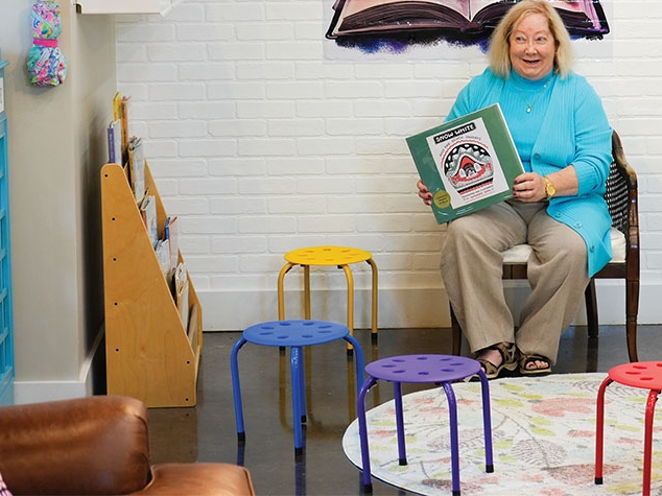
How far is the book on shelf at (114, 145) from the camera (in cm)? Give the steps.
Opposite edges: (114, 120), (116, 164)
Actual span ≈ 13.8 cm
Span in the image = √((116 - 114)² + (164 - 120)²) = 44 px
Focal length ≈ 1340 px
Distance from the camera = focal length × actual span / span in the image = 1340 × 13.8 / 44 = 420.3 cm
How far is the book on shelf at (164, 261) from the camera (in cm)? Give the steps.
Opposite edges: (165, 240), (169, 284)
Actual span ≈ 14.7 cm
Span in the image = √((169 - 165)² + (284 - 240)²) = 44 px
Distance from the camera = focal length × actual span / span in the image = 1340 × 14.7 / 44 = 447.7 cm
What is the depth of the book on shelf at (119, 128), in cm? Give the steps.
Opposite edges: (118, 92), (118, 164)
Actual span ≈ 24.3 cm
Span in the image = 164 - 92 = 72 px
Distance from the camera = focal length × actual span / span in the image = 1340 × 24.3 / 72 = 452.2 cm
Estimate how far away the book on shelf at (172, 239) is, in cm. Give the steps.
Opposite edges: (172, 216), (172, 269)
Actual span ≈ 18.3 cm
Span in the image = 269 - 216 = 53 px
Distance from the camera = focal length × actual span / span in the image = 1340 × 18.3 / 53 = 462.7 cm
